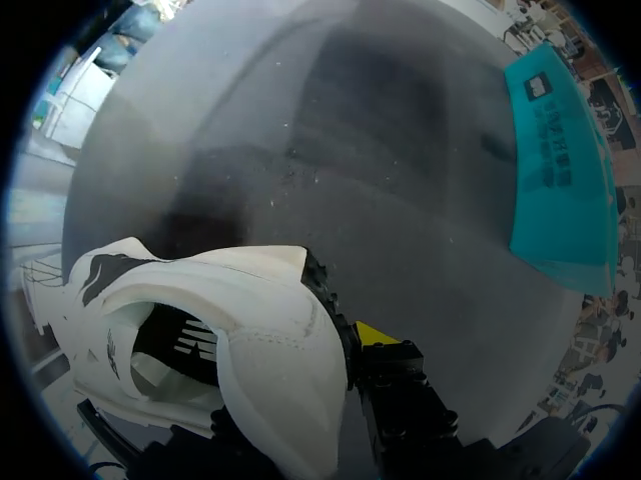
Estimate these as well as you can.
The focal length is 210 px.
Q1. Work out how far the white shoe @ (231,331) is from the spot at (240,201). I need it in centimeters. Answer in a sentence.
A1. The segment joining the white shoe @ (231,331) and the spot at (240,201) has a length of 12.1 cm.

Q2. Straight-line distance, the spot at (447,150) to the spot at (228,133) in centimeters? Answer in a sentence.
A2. distance from the spot at (447,150) to the spot at (228,133) is roughly 20.6 cm

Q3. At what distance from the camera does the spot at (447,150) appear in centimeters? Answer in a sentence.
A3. The estimated depth of the spot at (447,150) from the camera is 17.4 cm.

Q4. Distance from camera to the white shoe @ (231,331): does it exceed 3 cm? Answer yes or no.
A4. yes

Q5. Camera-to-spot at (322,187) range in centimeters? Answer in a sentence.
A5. Looking through the camera, the spot at (322,187) is about 16.1 cm away.

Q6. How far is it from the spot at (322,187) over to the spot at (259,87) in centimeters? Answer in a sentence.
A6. The actual distance between the spot at (322,187) and the spot at (259,87) is close to 12.0 cm.

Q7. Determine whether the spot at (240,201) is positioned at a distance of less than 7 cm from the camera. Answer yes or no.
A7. no

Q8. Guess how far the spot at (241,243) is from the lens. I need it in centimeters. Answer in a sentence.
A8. The distance between the lens and the spot at (241,243) is 15.5 cm.

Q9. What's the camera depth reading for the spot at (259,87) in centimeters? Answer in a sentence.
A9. Looking through the camera, the spot at (259,87) is about 14.7 cm away.

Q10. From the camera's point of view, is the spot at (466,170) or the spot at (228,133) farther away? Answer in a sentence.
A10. Of the spot at (228,133) and the spot at (466,170), the camera is farther from the spot at (466,170).

